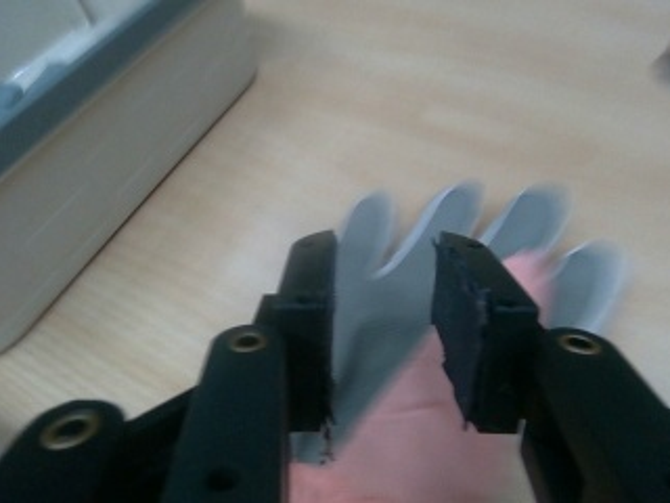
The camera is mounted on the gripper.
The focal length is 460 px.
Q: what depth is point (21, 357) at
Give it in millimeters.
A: 213 mm or so.
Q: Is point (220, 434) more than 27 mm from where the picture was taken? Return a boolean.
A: true
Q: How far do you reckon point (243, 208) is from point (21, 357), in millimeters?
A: ~127 mm
